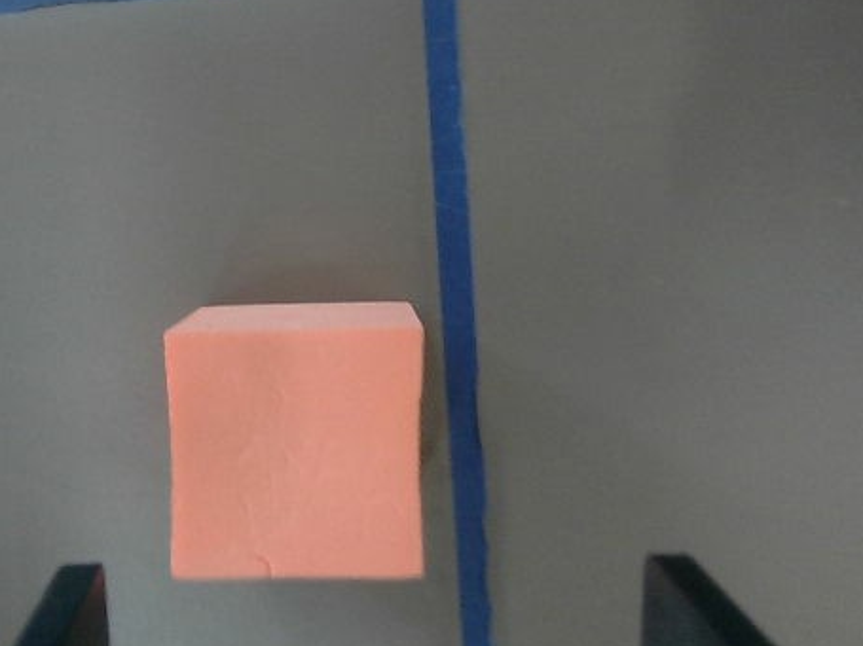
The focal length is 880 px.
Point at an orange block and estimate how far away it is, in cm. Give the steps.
Pixel: (293, 398)
Edges: (172, 442), (419, 439)
Size in the image = sqrt((419 - 172)^2 + (442 - 439)^2) = 247 px
Real size ≈ 5.8 cm
Distance = focal length * real size / size in the image = 880 * 5.8 / 247 = 20.7 cm
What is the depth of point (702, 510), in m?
0.261
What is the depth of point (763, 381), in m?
0.257
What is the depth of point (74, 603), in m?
0.130
